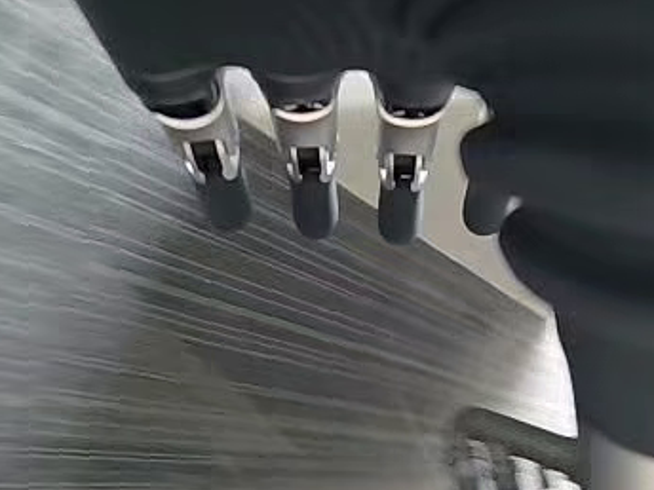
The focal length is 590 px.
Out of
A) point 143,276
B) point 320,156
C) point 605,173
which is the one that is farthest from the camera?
point 143,276

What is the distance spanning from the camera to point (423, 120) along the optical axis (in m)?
0.14

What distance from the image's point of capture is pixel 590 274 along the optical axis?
0.203 feet

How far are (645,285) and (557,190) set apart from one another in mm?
13

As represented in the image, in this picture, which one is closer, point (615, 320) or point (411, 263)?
point (615, 320)

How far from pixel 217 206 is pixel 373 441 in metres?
0.89

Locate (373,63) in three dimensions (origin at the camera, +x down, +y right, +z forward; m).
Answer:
(-0.022, 0.006, 0.077)

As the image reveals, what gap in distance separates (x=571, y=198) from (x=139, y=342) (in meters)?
0.71

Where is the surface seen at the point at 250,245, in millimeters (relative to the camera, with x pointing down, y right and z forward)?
(4, -98, 799)

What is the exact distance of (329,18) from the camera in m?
0.07

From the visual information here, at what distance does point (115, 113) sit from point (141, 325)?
228 millimetres

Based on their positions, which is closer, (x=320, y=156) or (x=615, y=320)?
(x=615, y=320)

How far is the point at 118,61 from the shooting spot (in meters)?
0.10

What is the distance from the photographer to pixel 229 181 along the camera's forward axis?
18.7cm

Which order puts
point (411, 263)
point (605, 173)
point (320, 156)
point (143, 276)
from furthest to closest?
point (411, 263)
point (143, 276)
point (320, 156)
point (605, 173)

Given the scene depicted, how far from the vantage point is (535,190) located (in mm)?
65

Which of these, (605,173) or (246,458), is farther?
(246,458)

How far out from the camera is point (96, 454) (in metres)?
0.69

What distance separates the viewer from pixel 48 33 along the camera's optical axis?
631 millimetres

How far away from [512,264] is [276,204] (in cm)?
75.1

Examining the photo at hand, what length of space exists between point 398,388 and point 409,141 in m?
0.93

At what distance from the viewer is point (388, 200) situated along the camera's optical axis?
19.3 centimetres

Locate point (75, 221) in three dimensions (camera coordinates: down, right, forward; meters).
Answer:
(-0.019, -0.251, 0.658)
